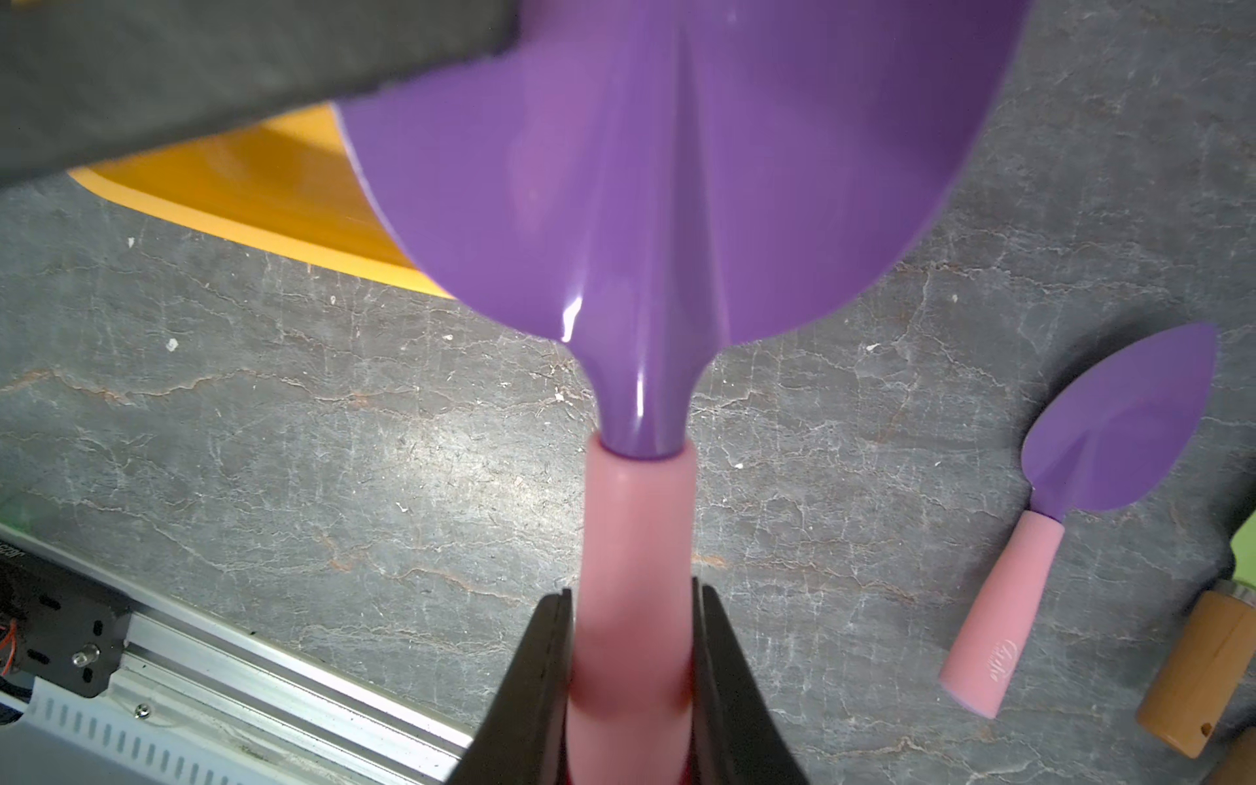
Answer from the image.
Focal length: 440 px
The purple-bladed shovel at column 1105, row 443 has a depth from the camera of 23 centimetres.
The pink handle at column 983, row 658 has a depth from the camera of 23 centimetres.
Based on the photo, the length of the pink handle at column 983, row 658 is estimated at 10 centimetres.
